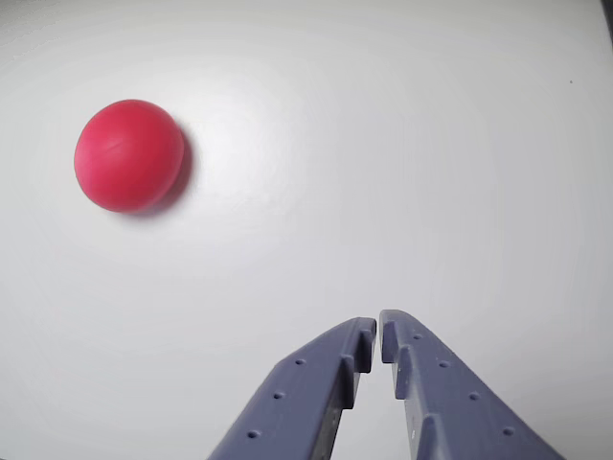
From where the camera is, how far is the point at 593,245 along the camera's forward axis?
285 millimetres

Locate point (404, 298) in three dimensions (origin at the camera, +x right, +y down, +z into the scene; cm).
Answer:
(3.2, 3.8, 27.9)

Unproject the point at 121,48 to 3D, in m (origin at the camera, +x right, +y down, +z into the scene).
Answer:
(-0.141, -0.113, 0.286)

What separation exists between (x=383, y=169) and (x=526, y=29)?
0.13 meters

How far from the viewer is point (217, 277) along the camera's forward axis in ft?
0.91

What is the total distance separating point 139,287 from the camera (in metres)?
0.28

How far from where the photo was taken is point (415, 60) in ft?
0.95

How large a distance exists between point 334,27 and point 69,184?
186 mm

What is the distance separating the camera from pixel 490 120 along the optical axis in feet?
0.94

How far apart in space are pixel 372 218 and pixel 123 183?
13.1 cm

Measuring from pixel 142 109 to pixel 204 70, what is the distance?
0.06m

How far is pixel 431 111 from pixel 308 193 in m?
0.08

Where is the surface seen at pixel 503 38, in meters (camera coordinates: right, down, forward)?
(0.098, -0.116, 0.293)

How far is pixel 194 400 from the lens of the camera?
0.27 m

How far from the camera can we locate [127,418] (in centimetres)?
27.0

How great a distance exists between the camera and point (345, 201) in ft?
0.92

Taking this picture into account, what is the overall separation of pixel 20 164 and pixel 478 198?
0.947 ft

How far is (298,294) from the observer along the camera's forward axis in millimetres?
277
